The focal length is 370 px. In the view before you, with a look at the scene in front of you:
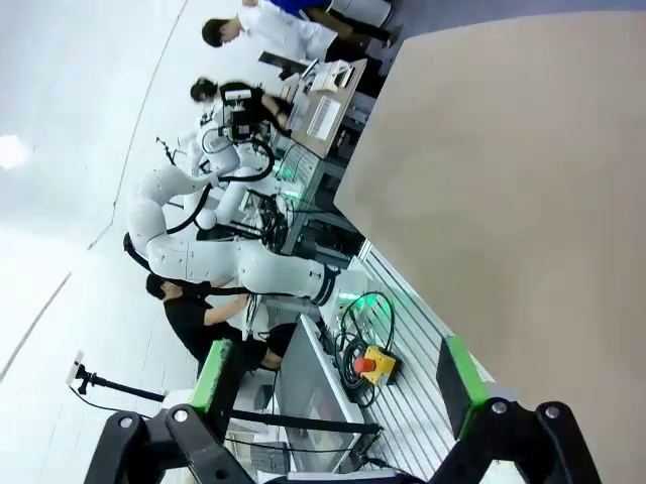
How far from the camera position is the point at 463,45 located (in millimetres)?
722

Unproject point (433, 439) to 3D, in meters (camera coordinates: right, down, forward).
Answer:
(0.232, 0.407, 0.680)

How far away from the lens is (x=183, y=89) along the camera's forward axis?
11.132 feet

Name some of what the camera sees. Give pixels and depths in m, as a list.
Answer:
- tan table [524,183]: 0.494 m

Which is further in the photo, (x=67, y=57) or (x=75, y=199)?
(x=75, y=199)

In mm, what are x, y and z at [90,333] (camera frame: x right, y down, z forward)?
(-1850, 672, 2417)

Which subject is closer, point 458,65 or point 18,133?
point 458,65

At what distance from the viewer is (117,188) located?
360.8 centimetres

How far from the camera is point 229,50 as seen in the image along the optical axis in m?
3.329

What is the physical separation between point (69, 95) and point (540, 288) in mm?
4352

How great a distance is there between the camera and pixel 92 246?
11.580ft

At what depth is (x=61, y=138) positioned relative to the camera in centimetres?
317.0

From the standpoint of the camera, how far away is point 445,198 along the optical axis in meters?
0.668

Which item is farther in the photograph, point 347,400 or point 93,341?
point 93,341

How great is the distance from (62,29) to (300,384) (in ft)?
13.732

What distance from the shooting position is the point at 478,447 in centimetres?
7.7

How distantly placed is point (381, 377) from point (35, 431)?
2024 millimetres

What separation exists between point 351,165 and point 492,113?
0.598 meters
